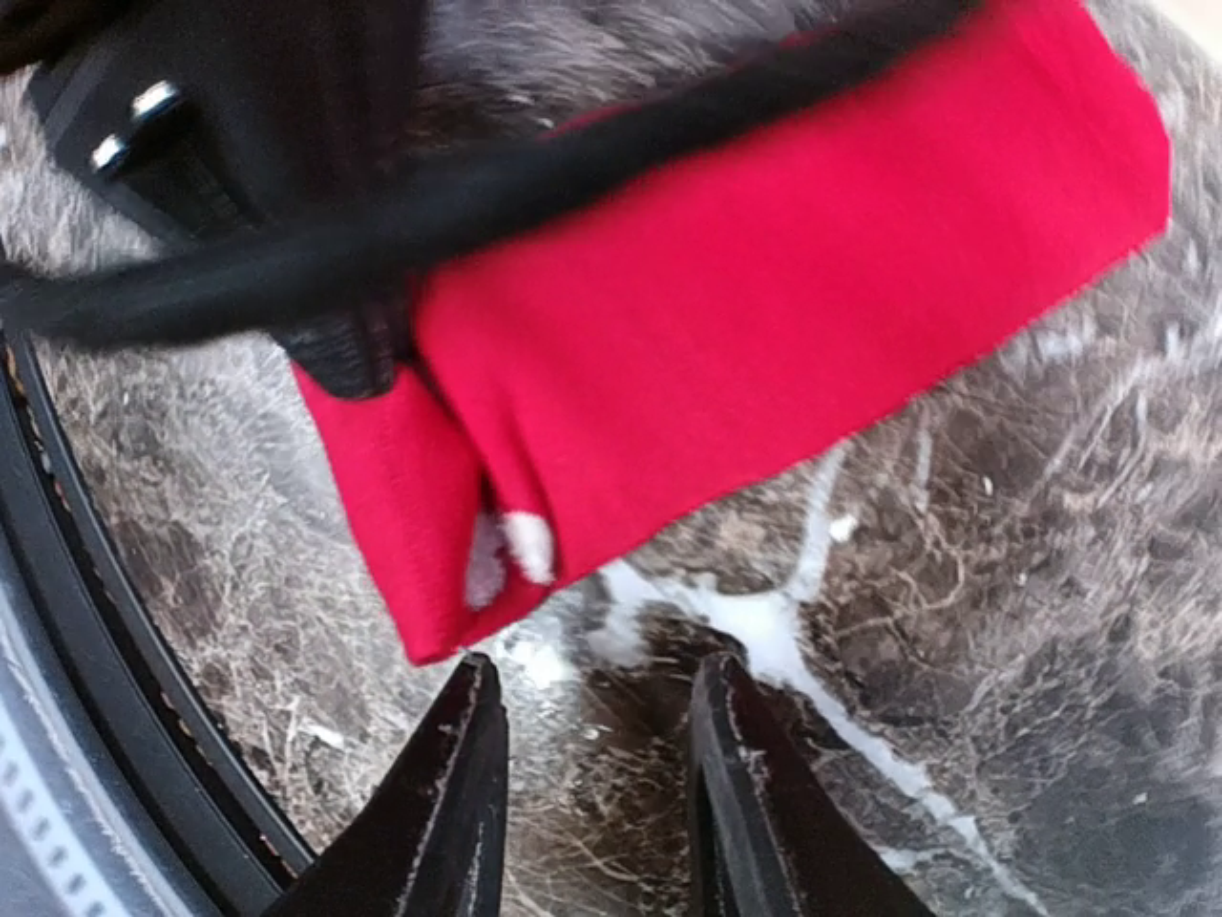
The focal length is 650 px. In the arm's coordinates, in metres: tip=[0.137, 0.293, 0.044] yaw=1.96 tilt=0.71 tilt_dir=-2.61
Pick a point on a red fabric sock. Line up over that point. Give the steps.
Red fabric sock: pixel (642, 358)
Where the gripper would land: (626, 642)
Gap right in the image ≈ 0.003 m
Gap up in the image ≈ 0.050 m
Image right, in the arm's axes = (cos(yaw), sin(yaw)) = (cos(1.96), sin(1.96)) = (-0.379, 0.925)
Image up, in the arm's axes = (-sin(yaw), cos(yaw)) = (-0.925, -0.379)
Move = gap right · image right + gap up · image up = 0.003 · (-0.379, 0.925) + 0.050 · (-0.925, -0.379) = (-0.047, -0.016) m
New position = tip + move = (0.137, 0.293) + (-0.047, -0.016) = (0.090, 0.277) m
Distance to move = √((-0.047)² + (-0.016)²) = 0.050 m
Lined up before the move (within 0.02 m)? 0.050 ≥ 0.02, so no
